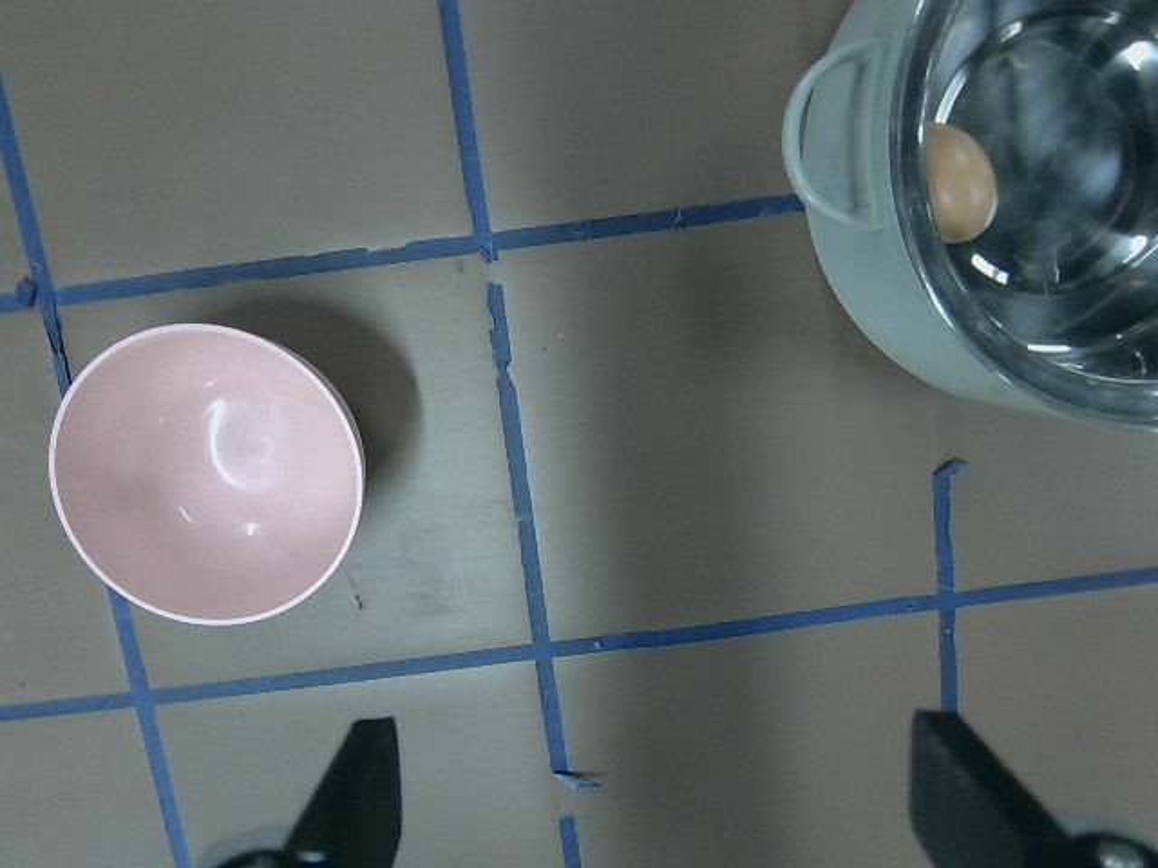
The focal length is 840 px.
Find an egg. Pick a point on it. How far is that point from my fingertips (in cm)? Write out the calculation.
Where the fingertips would meet: pixel (649, 738), depth ≈ 16.0 cm
Egg: pixel (959, 170), depth ≈ 37.1 cm
Ahead = object depth − fingertip depth = 37.1 − 16.0 = 21.1 cm
Right of the fingertips ≈ 15.4 cm
Down from the fingertips ≈ -17.5 cm
Straight-line distance = √(ahead² + right² + down²) = √(21.1² + 15.4² + (-17.5)²) = 31.4 cm
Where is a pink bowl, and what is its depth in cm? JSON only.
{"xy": [207, 471], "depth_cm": 45.7}
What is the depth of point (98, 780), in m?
0.508
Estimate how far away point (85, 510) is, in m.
0.399
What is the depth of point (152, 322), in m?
0.457
